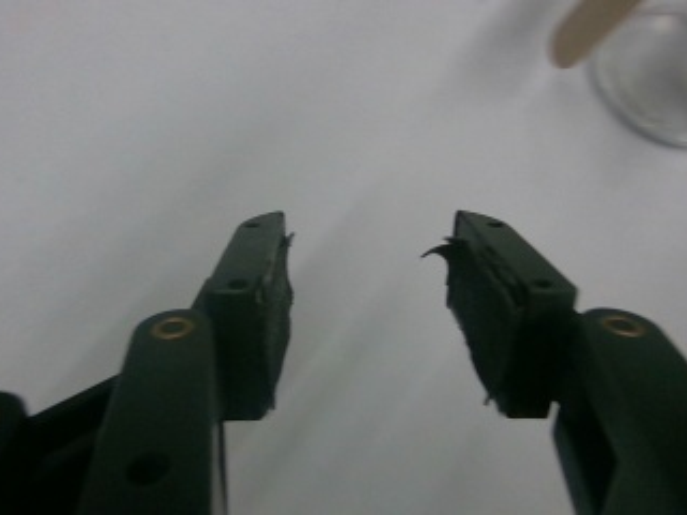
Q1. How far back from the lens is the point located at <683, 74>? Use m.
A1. 0.209 metres

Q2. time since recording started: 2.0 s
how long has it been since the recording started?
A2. it's been 2.0 seconds since the recording started.

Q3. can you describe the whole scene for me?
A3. two dark gripper fingers reach in from the bottom with nothing held between them, and their inner pads look worn and ragged. the surface beneath is plain and whitish-grey. in the top right corner there's a blurry clear round object, with a tan stick-like piece with a rounded end next to it.

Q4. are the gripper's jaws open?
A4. yes, they're open

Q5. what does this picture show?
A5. an open black robot gripper over a plain pale surface, with a clear round object and a tan stick-like thing partly in view at the top right.

